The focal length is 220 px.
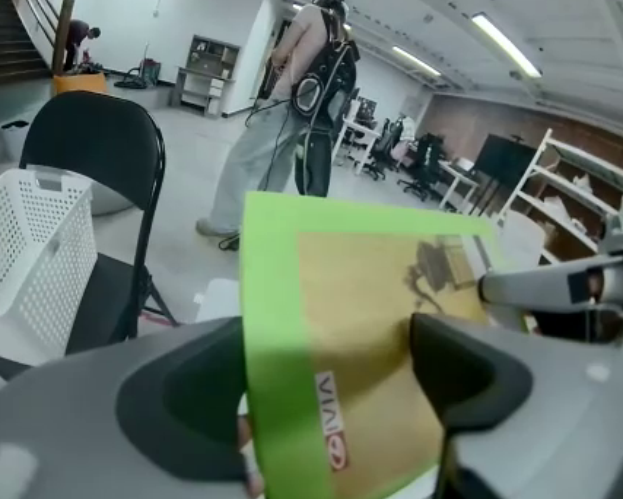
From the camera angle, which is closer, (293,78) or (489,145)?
(293,78)

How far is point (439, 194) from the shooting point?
4.229 meters

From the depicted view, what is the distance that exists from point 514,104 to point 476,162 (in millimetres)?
1493

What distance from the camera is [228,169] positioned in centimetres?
107.8

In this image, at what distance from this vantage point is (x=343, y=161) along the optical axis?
3684 mm

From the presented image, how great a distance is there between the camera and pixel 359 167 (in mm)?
3310

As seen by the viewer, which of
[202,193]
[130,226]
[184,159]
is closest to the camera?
[130,226]

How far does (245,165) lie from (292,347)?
111.7cm

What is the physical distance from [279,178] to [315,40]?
0.752 meters

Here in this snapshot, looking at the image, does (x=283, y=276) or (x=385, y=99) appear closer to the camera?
(x=283, y=276)

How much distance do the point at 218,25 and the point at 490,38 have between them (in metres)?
4.272

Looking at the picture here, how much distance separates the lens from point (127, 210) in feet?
3.672

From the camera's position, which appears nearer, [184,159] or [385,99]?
[184,159]

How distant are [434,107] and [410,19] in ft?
10.551

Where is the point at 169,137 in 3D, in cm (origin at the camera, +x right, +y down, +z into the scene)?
(-165.4, -120.5, 209.1)

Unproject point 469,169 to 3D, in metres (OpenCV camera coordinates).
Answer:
(3.017, -1.429, 3.412)

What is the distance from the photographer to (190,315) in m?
0.887

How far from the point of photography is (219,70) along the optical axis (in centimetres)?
284.5

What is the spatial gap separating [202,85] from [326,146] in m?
3.448

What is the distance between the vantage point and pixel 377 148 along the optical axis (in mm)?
3304

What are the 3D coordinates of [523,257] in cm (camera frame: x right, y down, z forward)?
(106.6, 9.0, 85.1)

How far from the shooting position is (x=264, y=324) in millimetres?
101

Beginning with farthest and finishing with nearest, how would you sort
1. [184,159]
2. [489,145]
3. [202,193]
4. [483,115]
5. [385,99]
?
[385,99]
[483,115]
[489,145]
[184,159]
[202,193]
